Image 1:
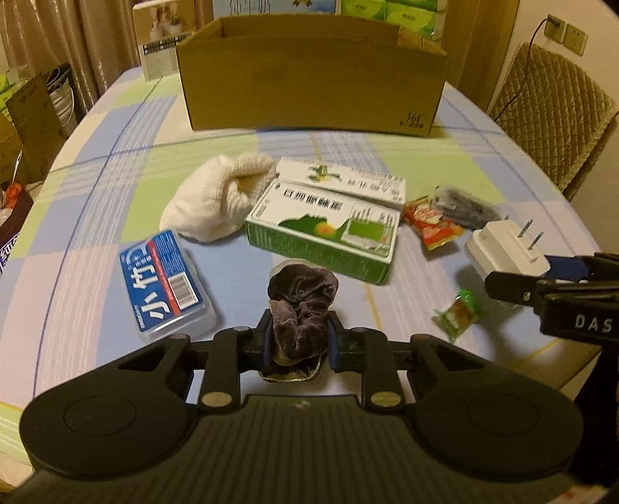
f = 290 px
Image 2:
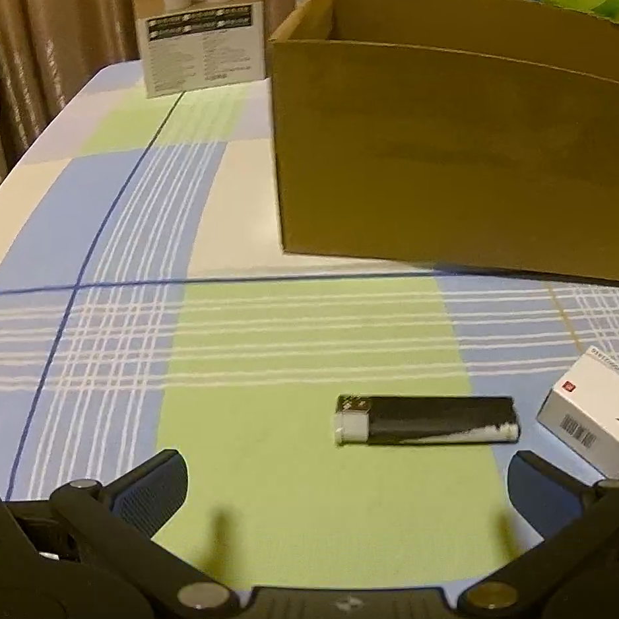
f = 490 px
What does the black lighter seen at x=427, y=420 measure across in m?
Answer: 0.021m.
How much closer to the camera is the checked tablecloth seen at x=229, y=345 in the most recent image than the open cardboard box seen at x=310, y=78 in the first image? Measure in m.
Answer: 0.059m.
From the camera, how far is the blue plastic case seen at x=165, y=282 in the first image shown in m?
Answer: 0.179m.
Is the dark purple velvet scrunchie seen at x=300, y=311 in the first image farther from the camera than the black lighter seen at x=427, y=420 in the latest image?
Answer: No.
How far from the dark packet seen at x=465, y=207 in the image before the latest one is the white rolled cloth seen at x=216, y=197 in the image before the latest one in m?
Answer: 0.226m.
